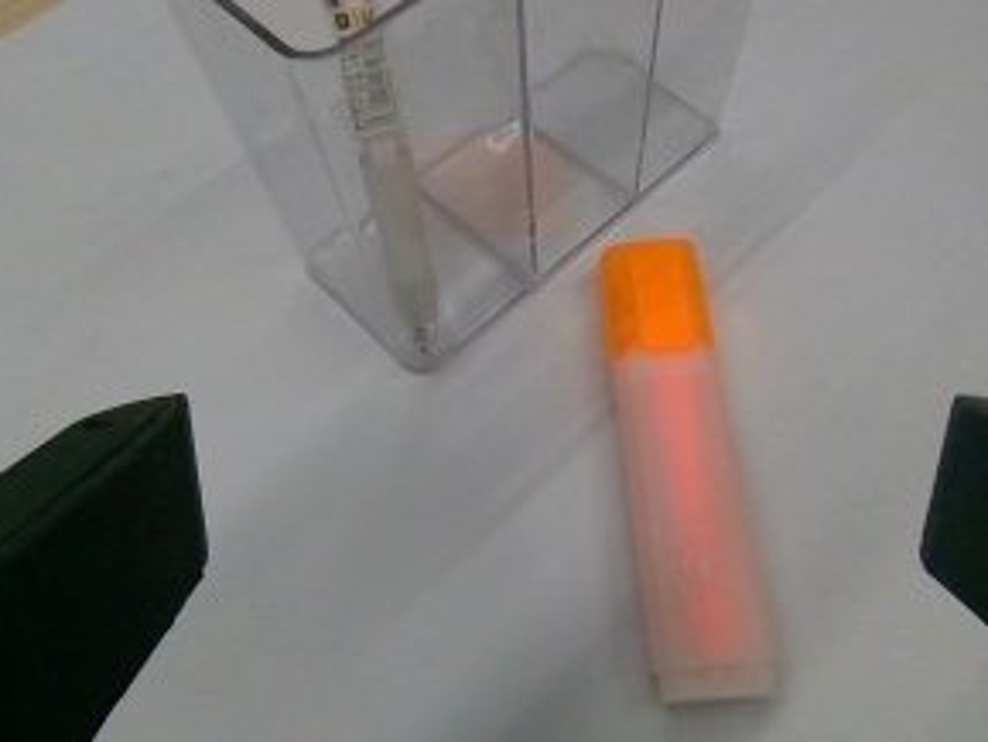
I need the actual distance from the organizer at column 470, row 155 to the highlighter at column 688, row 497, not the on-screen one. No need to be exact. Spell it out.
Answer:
Nine centimetres
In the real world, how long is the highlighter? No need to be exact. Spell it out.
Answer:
Eleven centimetres
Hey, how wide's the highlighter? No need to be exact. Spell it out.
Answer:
Three centimetres
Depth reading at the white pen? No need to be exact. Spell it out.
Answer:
Fifteen centimetres
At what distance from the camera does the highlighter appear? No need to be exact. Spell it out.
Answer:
Seventeen centimetres
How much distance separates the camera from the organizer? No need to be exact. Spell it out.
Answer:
Fifteen centimetres
